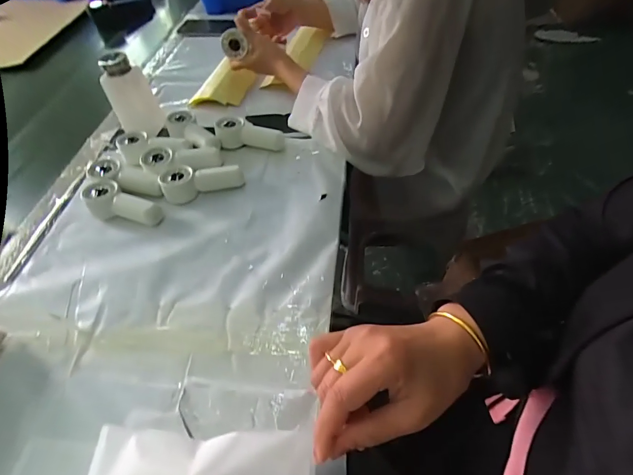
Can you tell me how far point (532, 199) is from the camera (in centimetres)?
143.5

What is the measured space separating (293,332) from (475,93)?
45.8 centimetres

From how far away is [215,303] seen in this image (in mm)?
411

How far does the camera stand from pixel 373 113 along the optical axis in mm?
494

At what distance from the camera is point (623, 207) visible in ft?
1.041

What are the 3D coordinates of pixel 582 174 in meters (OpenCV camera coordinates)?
(1.063, -0.251, 1.483)

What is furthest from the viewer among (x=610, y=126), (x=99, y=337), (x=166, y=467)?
(x=610, y=126)

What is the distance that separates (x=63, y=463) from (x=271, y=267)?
257 millimetres

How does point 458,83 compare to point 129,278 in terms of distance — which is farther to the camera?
point 458,83

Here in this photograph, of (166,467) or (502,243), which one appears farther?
(502,243)

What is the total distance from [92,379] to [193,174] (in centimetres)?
27.1

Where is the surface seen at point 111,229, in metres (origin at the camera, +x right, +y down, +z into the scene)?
(-0.272, -0.010, 0.491)

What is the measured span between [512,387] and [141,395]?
0.336m

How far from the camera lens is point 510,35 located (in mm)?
543

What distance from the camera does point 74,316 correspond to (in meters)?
0.412

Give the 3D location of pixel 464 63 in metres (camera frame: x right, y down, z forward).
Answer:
(0.204, -0.240, 0.513)

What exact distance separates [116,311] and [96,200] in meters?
0.169

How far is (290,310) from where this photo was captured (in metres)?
0.393

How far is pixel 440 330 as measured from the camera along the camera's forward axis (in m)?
0.297

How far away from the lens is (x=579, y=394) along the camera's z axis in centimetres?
21.4

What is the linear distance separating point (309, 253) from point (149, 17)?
3.523 feet

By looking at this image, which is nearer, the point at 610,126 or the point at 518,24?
the point at 518,24

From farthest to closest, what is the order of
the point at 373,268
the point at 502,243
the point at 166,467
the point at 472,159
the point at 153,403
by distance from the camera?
the point at 373,268 → the point at 502,243 → the point at 472,159 → the point at 153,403 → the point at 166,467
